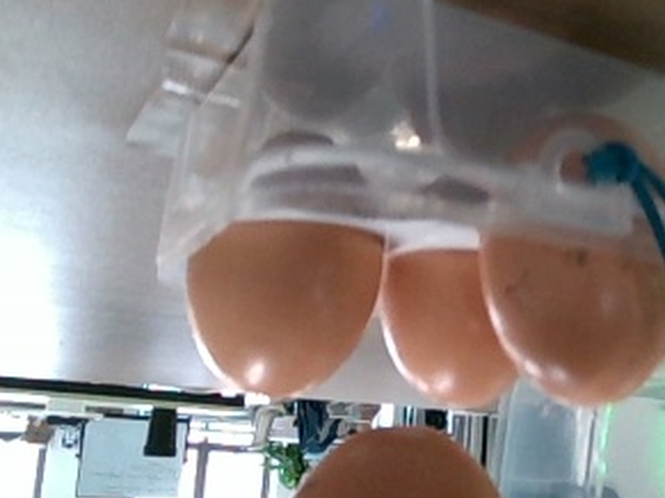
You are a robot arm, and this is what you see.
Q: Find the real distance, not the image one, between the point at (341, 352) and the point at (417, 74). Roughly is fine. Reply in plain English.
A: My estimate is 0.07 m.
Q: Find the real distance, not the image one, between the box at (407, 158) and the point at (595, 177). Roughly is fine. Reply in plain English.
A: My estimate is 0.03 m.
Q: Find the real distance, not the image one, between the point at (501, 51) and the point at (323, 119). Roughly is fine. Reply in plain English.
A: My estimate is 0.03 m.
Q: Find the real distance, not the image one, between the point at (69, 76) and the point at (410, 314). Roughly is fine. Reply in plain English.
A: My estimate is 0.09 m.
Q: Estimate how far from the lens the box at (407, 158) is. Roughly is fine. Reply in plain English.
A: That's 0.14 m.
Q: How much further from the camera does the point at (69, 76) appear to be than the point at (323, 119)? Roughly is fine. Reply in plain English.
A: Just about 0.06 m.
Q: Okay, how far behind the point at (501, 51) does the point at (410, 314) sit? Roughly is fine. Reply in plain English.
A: The point at (410, 314) is farther by 0.06 m.
